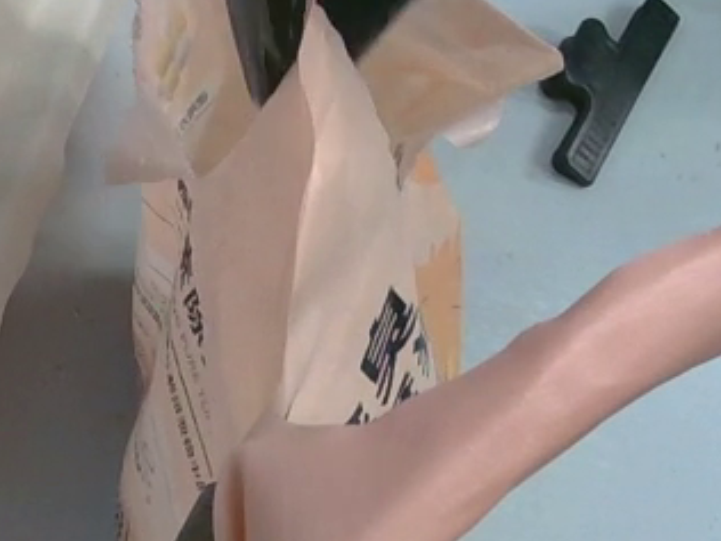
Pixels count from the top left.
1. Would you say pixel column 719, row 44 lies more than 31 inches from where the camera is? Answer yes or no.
No.
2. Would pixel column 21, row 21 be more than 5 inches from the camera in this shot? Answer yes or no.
Yes.
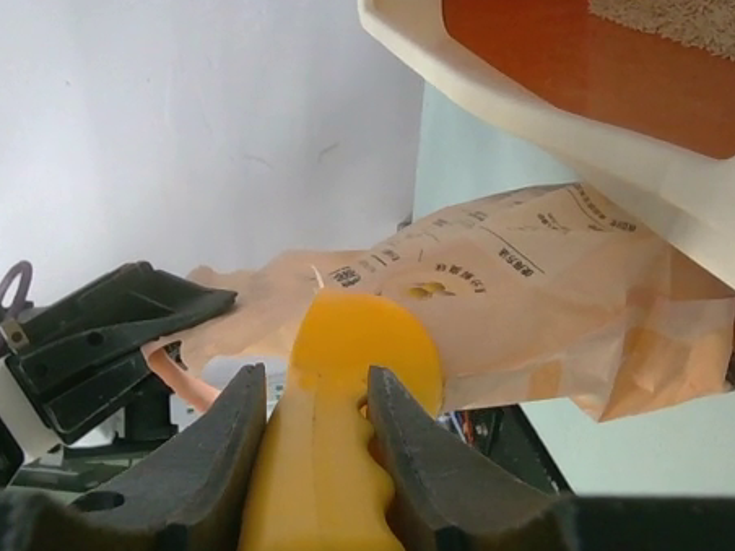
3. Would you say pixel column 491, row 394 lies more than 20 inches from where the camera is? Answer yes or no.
No.
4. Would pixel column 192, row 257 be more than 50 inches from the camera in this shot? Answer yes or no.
No.
